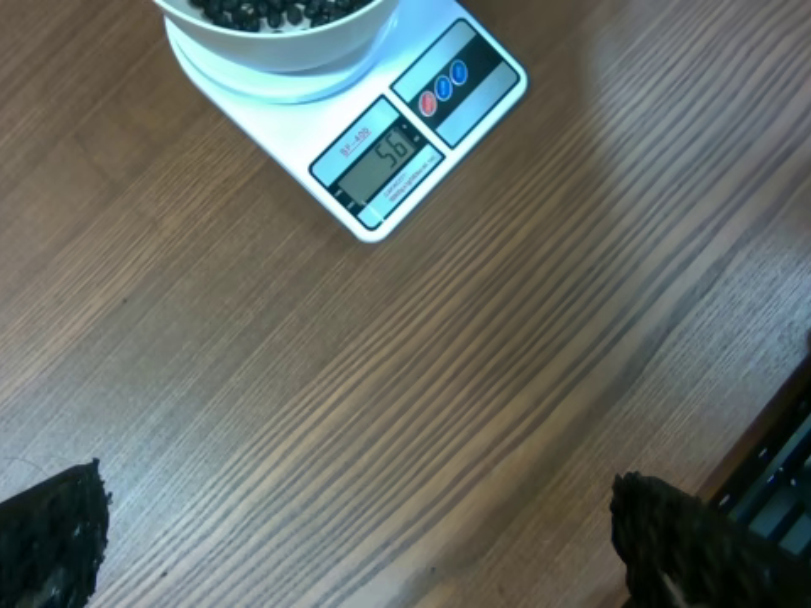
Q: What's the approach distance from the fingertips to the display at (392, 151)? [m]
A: Approx. 0.265 metres.
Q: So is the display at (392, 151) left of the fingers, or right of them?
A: Right.
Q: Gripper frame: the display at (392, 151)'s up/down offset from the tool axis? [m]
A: 0.011 metres up.
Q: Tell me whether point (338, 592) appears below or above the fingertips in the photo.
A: Below.
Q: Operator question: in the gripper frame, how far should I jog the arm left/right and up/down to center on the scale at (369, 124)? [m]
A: 0.003 metres left, then 0.025 metres up.
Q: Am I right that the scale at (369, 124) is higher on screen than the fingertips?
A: Yep.
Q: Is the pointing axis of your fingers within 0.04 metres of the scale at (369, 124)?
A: Yep.
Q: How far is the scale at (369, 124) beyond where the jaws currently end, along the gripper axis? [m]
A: Approx. 0.271 metres.
